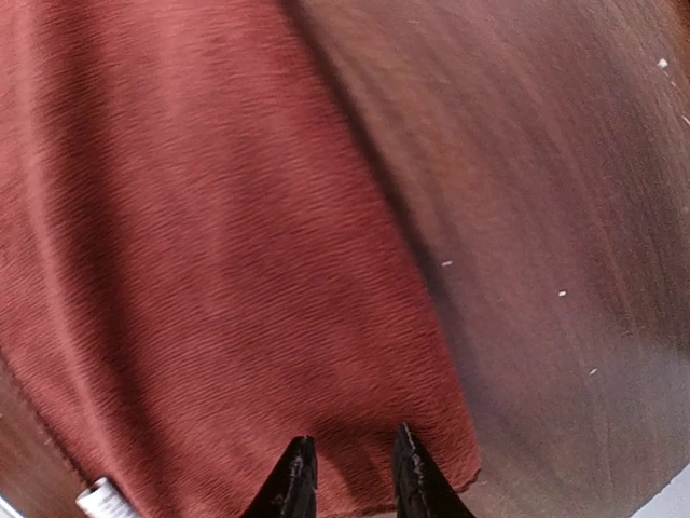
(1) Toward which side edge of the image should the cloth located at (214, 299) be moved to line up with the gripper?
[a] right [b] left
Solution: a
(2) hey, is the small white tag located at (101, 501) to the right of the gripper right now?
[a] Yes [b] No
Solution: b
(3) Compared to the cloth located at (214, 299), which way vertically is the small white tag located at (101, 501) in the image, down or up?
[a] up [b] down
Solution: b
